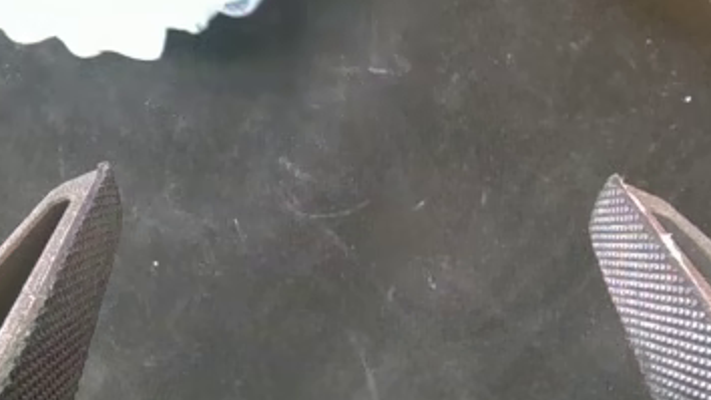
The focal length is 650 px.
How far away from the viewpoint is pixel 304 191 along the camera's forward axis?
10.10 inches

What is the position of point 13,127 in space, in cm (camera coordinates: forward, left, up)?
(29.6, 16.1, 3.4)

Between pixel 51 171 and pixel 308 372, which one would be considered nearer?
pixel 308 372

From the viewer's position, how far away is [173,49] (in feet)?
0.903

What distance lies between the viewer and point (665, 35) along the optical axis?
0.741ft

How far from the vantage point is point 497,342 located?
0.768ft

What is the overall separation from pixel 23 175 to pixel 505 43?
0.219 meters

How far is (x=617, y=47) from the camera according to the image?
23.0 cm

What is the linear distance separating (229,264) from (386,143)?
8.0cm

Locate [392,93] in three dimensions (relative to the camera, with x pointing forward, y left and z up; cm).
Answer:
(25.0, -1.3, 4.0)

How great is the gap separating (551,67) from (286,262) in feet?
0.396

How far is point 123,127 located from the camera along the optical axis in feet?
0.918

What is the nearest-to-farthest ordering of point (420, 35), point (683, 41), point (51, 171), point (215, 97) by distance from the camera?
point (683, 41)
point (420, 35)
point (215, 97)
point (51, 171)

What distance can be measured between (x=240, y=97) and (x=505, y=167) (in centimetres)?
10.9

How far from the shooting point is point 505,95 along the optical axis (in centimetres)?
23.9

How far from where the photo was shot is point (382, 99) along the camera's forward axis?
25.0 cm

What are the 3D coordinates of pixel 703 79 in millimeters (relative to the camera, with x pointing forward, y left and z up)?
(222, -113, 39)

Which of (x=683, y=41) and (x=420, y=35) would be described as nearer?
(x=683, y=41)

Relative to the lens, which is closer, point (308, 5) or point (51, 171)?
point (308, 5)

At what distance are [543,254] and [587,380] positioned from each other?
1.78 inches

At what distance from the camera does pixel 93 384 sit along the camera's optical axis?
0.910 feet

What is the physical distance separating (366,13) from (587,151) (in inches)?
3.78

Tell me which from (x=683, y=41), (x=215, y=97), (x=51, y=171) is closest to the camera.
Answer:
(x=683, y=41)
